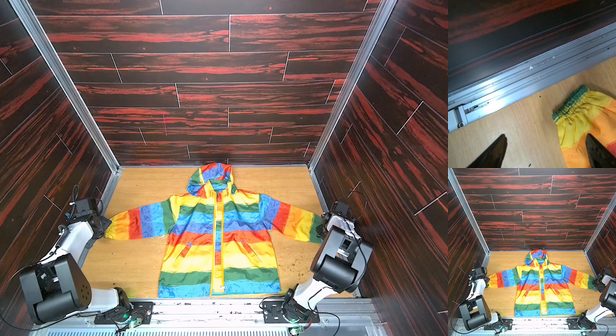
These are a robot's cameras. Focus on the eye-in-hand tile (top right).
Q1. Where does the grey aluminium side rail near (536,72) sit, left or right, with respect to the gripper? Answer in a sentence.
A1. The lateral correction needed for the grey aluminium side rail near (536,72) is to the left.

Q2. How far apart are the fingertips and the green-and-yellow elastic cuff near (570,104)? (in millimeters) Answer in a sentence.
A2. The green-and-yellow elastic cuff near (570,104) is located 112 millimeters from the end effector's fingertips.

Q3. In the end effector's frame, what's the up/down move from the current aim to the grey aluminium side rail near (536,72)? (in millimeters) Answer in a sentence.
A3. In the end effector's frame, the grey aluminium side rail near (536,72)'s up/down displacement from the approach line is 13 millimeters up.

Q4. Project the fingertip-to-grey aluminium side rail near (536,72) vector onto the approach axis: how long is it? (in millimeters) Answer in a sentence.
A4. The approach-axis offset between the TCP and the grey aluminium side rail near (536,72) is 138 millimeters.

